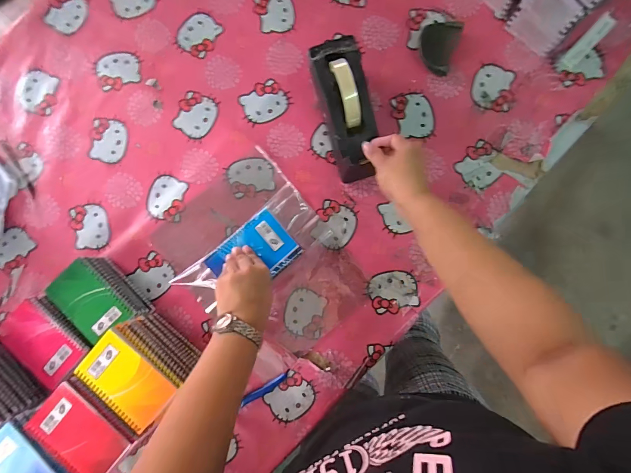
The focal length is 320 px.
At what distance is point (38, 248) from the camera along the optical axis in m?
0.582

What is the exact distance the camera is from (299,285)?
568 millimetres

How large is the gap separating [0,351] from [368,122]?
69.6 centimetres

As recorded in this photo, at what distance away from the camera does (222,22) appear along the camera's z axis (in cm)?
60.0

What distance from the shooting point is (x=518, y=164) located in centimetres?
55.5

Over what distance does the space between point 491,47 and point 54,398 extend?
0.895 metres

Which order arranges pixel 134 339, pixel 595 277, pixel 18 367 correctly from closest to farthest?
pixel 134 339, pixel 18 367, pixel 595 277

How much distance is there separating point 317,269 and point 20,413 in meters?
0.488

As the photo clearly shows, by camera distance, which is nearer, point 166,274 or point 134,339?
point 134,339

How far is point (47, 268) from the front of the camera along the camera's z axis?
0.580m

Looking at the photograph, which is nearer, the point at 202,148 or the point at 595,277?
the point at 202,148

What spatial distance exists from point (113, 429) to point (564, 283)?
1.434m

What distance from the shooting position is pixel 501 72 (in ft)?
1.860

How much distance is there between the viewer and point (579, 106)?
54.2 centimetres

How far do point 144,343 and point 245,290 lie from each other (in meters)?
0.190

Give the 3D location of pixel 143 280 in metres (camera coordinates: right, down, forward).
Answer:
(-0.305, 0.077, 0.574)

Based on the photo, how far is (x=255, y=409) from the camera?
21.53 inches

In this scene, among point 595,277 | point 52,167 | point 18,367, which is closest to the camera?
point 18,367

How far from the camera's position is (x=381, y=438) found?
0.254m

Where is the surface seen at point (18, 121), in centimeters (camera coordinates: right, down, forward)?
(-54.7, -21.1, 59.9)

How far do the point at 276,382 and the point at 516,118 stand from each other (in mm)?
614

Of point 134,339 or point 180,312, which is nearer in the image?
point 134,339

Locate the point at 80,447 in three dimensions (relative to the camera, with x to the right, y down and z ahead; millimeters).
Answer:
(-328, 295, 453)
